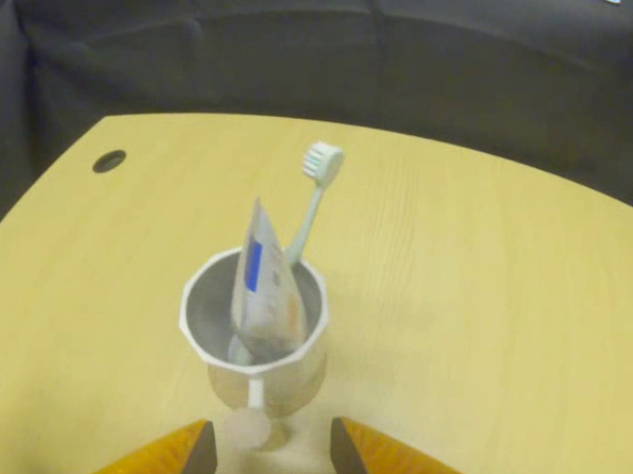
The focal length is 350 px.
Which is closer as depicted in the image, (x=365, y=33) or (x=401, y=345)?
(x=401, y=345)

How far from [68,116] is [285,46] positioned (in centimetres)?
65.0

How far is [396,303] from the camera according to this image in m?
0.28

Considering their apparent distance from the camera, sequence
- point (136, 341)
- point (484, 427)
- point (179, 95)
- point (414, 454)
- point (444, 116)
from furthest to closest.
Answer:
point (179, 95) > point (444, 116) > point (136, 341) > point (484, 427) > point (414, 454)

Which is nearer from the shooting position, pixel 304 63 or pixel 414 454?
pixel 414 454

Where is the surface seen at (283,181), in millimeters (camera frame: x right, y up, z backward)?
(-36, 71, -377)

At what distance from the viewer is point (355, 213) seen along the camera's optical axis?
34.5cm

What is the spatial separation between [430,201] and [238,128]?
28.5 centimetres

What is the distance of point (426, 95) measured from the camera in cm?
45.8

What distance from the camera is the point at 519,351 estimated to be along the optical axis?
24.3 centimetres

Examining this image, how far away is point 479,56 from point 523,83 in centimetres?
7.6

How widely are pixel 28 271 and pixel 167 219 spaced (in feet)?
0.63

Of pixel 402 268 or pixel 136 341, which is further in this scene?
pixel 402 268

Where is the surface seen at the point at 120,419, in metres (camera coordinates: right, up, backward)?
(-0.154, -0.162, -0.202)

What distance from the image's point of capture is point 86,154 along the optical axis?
0.44 m

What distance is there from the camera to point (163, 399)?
0.715ft

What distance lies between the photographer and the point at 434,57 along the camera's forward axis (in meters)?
0.41

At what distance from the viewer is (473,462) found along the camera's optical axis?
18.4 cm

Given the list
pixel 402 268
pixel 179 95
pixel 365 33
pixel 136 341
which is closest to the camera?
pixel 136 341

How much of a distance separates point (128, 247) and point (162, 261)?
0.05 m

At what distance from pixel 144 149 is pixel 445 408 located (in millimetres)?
504

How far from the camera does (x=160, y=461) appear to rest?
0.09 m

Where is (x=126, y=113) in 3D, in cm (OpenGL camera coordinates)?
(-41.6, 33.9, -64.5)
